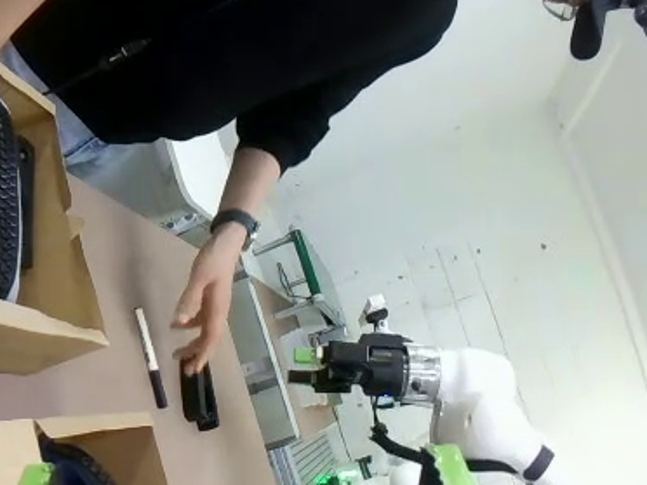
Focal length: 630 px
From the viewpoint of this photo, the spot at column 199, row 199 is 1.4 metres away.
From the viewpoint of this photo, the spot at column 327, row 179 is 3.6 metres away.
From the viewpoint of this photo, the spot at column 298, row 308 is 2.3 metres away.
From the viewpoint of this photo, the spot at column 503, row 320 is 3.3 metres away.
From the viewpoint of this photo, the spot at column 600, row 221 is 3.3 metres away.
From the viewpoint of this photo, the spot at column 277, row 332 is 2.1 metres away.
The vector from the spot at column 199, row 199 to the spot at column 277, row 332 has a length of 0.8 metres.
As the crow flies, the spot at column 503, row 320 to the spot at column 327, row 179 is 1.3 metres.
